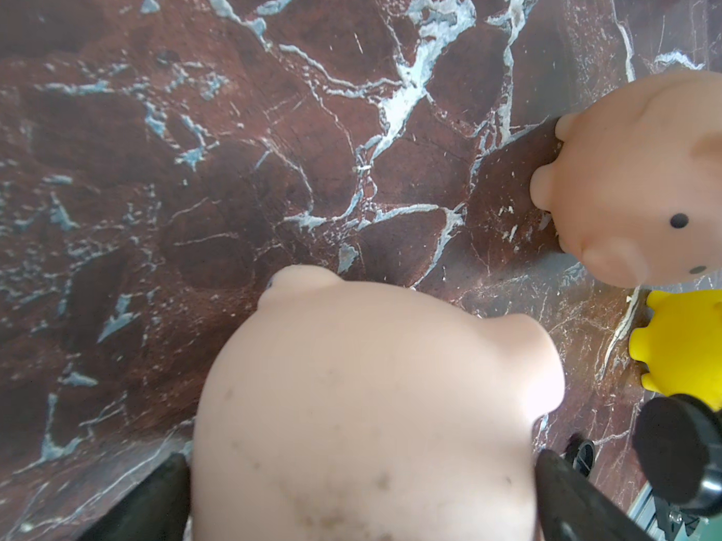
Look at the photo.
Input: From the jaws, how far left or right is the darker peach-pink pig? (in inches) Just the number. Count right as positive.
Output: 5.8
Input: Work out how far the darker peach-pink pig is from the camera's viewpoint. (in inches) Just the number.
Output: 6.7
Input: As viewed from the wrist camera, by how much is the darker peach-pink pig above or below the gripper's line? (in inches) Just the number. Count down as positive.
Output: -1.8
